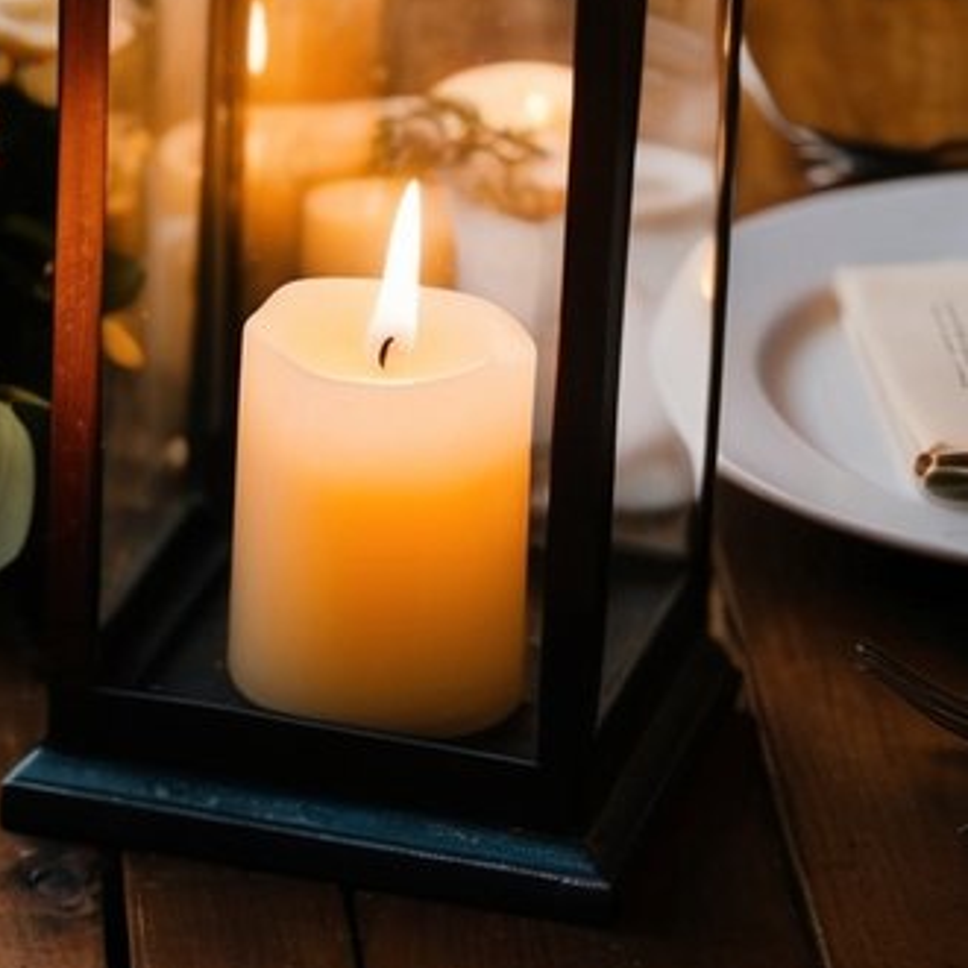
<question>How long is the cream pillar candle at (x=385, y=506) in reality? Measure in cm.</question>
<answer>13.4 cm.</answer>
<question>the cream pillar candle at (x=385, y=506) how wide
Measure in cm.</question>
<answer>7.4 cm.</answer>
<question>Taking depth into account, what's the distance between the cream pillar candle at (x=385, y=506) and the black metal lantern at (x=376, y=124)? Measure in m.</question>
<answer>0.109 m.</answer>
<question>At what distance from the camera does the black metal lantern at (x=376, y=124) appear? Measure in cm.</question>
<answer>180.7 cm.</answer>
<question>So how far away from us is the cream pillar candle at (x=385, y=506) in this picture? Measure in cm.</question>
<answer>175.4 cm.</answer>
